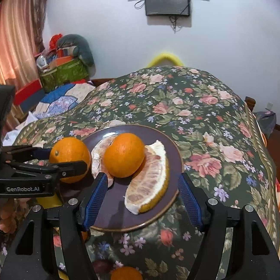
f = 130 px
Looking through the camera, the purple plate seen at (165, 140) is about 221 millimeters away.
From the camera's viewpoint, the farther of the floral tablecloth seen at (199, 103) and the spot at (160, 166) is the floral tablecloth seen at (199, 103).
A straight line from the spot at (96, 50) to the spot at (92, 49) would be 69 millimeters long.
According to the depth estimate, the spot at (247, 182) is 162 millimeters from the camera.
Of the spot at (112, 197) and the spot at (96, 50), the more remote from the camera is the spot at (96, 50).
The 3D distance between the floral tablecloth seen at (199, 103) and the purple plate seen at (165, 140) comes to 235 millimeters.
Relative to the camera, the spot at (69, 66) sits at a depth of 1192 millimeters.
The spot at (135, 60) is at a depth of 1249 millimeters.
